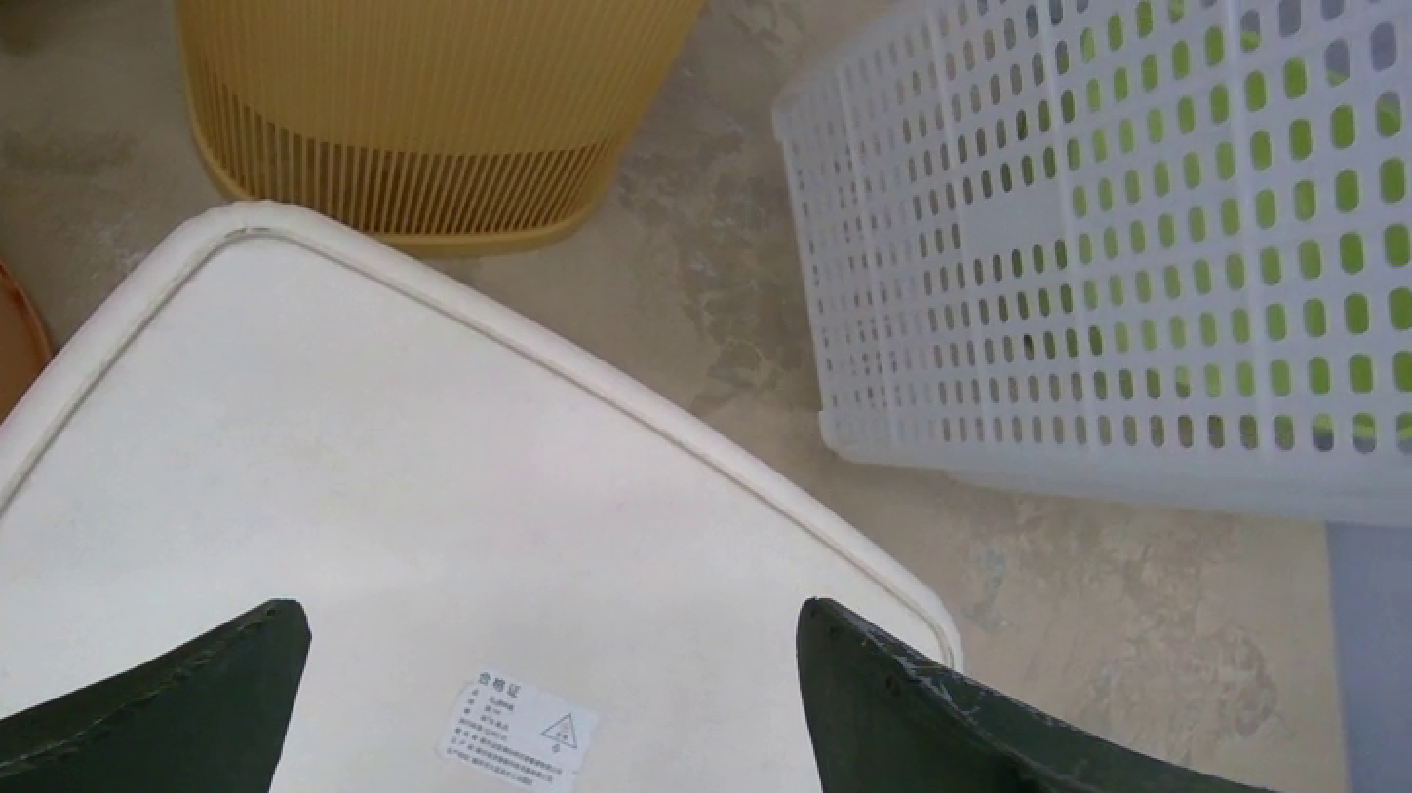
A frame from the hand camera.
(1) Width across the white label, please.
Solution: ~0.030 m.
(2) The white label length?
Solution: ~0.047 m.
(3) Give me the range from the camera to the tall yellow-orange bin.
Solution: ~0.356 m.
